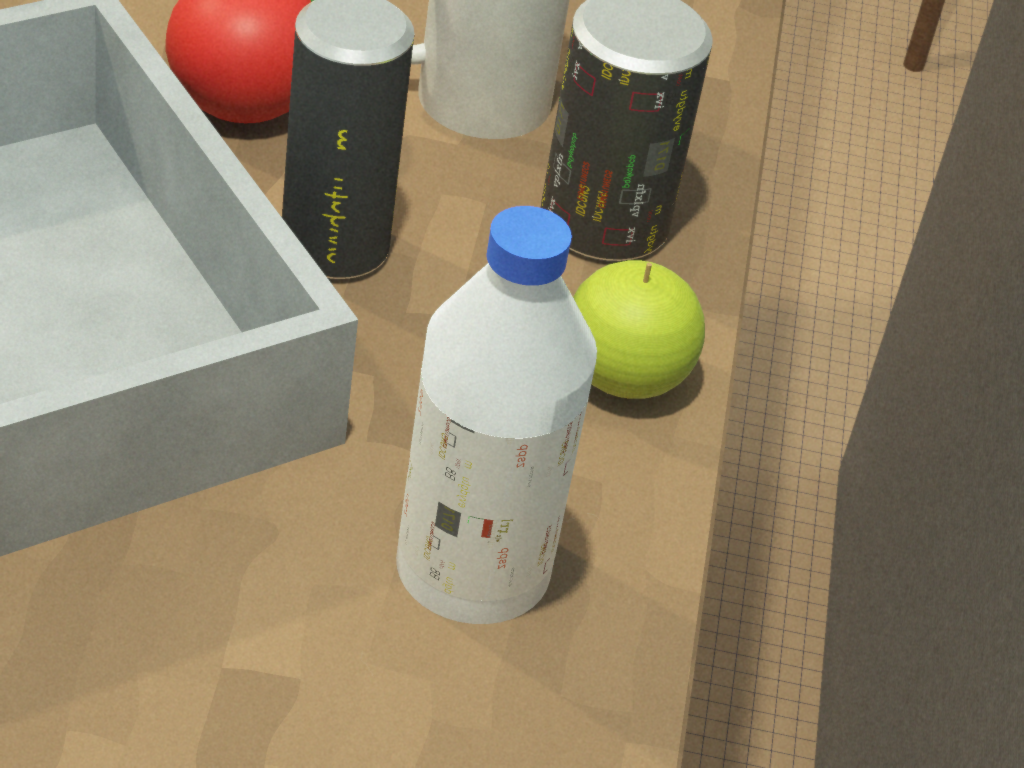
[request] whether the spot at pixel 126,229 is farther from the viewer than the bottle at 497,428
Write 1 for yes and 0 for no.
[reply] 1
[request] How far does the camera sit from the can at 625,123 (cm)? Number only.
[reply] 103.5
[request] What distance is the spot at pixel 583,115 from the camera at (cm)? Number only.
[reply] 104.4
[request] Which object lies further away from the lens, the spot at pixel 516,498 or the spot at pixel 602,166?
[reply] spot at pixel 602,166
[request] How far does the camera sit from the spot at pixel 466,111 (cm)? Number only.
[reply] 114.8
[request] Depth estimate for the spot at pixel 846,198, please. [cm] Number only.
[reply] 270.1
